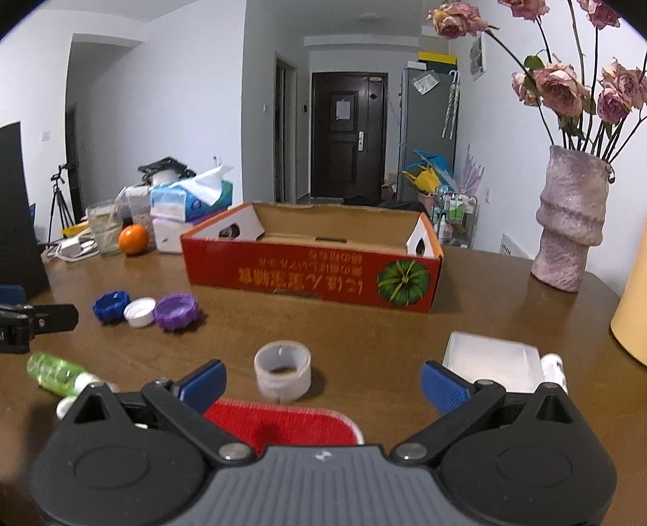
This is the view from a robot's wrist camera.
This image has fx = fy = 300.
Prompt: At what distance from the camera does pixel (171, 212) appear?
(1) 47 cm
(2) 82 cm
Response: (1)

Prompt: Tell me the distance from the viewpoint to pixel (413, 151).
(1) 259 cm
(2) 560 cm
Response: (1)

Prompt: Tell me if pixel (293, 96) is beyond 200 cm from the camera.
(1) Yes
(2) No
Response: (1)

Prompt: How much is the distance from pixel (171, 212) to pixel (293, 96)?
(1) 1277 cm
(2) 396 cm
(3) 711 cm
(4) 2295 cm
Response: (2)

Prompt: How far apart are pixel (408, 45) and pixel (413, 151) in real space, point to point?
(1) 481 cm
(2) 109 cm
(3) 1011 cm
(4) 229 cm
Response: (4)

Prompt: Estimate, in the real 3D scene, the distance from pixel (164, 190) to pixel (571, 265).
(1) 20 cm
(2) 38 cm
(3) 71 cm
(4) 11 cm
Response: (3)

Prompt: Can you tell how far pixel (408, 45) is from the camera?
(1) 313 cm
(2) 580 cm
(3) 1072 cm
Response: (1)

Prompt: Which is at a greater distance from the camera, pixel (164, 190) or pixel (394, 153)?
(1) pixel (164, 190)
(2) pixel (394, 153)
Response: (2)

